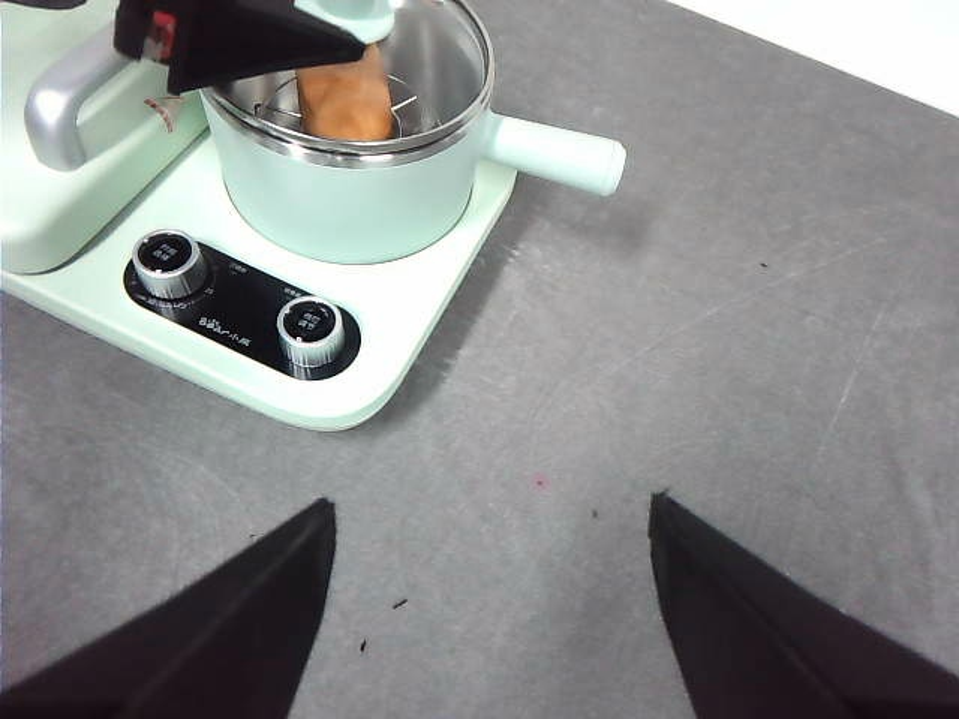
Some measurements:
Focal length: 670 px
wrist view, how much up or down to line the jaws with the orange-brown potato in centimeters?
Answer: up 7.0 cm
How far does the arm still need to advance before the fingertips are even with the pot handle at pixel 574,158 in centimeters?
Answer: about 29.4 cm
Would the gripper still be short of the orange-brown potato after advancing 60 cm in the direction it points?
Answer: no
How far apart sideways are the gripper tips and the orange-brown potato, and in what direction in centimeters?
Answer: left 7.8 cm
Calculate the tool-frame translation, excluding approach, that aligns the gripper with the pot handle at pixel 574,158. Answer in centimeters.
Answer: right 4.7 cm, up 3.9 cm
